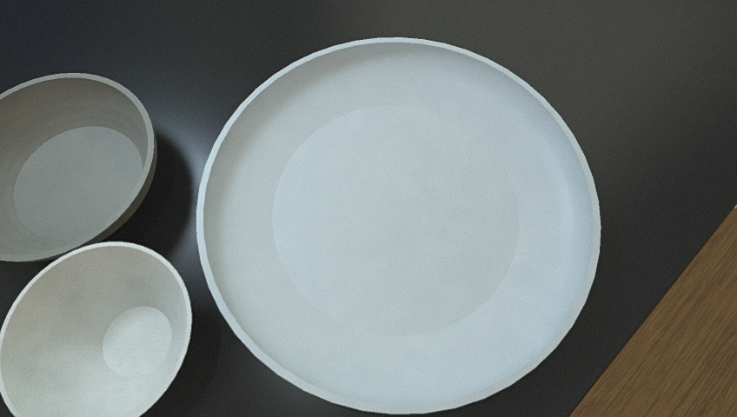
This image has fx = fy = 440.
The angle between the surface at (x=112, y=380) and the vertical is 33°.
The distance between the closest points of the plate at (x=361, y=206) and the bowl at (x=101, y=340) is 1.5 cm.
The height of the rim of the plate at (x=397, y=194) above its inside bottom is 2.5 cm.
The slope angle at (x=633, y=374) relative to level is 90°.
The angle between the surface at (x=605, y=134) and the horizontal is 0°.
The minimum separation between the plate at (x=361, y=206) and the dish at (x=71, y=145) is 3.0 cm.
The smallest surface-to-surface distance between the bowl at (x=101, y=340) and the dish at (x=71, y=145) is 1.1 cm.
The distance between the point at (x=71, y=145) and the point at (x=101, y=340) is 14.2 cm.
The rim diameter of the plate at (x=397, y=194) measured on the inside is 23.9 cm.
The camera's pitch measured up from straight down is 21°.
